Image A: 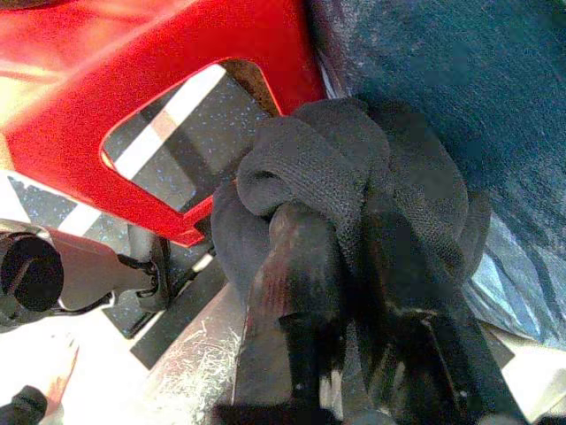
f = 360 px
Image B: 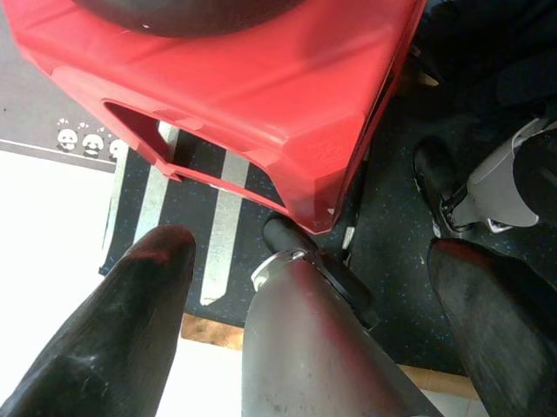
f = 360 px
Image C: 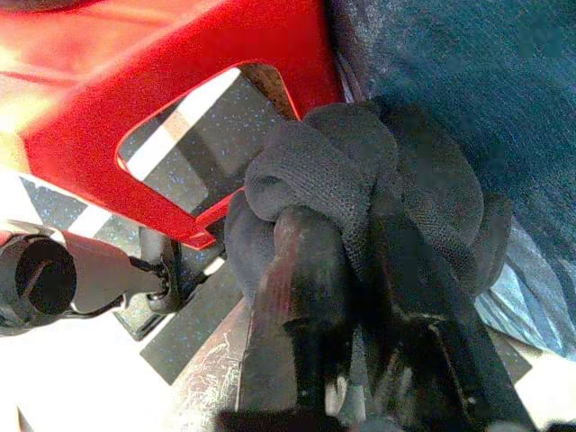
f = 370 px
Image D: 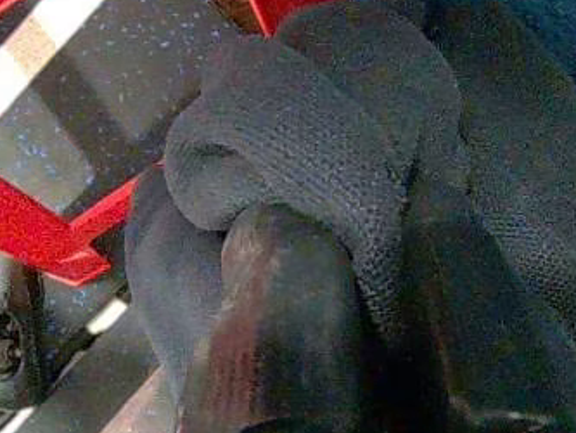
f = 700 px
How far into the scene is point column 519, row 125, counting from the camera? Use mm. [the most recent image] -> 149
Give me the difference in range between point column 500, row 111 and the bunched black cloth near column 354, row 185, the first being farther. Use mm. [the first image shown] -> 84
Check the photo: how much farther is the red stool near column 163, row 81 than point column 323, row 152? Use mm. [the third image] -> 180
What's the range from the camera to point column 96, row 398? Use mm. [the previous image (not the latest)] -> 729
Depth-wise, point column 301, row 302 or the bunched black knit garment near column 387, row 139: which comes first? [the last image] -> point column 301, row 302
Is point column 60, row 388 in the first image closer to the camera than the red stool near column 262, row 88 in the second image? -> no
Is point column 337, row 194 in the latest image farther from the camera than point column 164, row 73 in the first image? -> no
